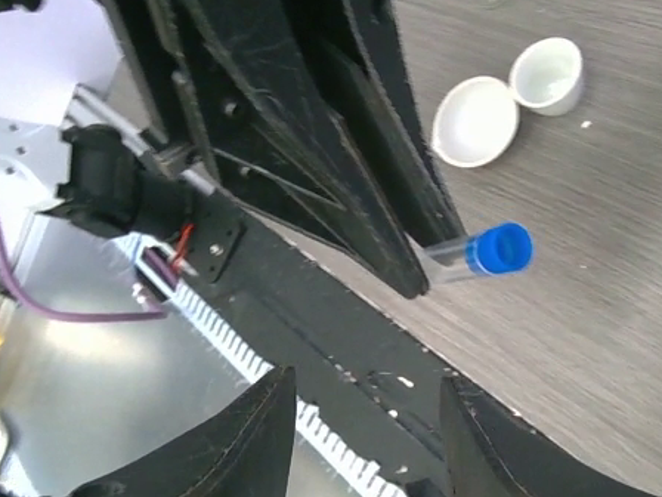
Q1. Splitting the photo down the middle, which half would be wrong to throw away if the blue-capped tube is needed, right or left?
A1. right

Q2. Which vertical rule-of-thirds line is the blue-capped tube nearer to: left or right?
A2. right

Q3. Tapping the small white round dish near (478, 116) on its right edge sends it which way, away from the centre or toward the centre of the image?
A3. toward the centre

